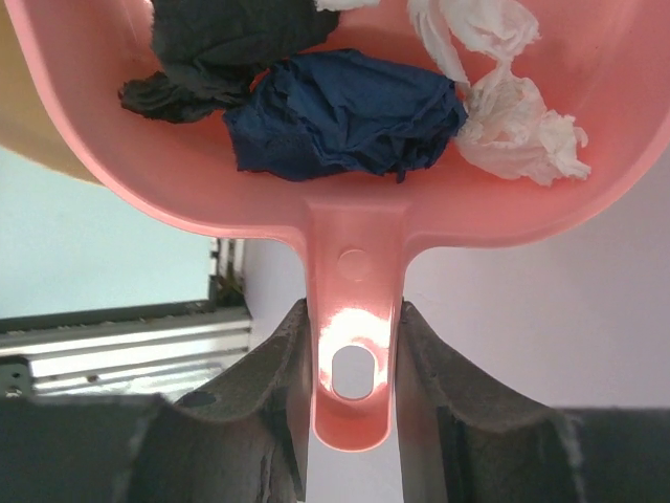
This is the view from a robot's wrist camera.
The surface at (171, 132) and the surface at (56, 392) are 18.0 inches apart.
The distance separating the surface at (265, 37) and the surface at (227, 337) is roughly 18.8 inches.
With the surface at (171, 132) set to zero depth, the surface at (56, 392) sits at 13.7 inches.
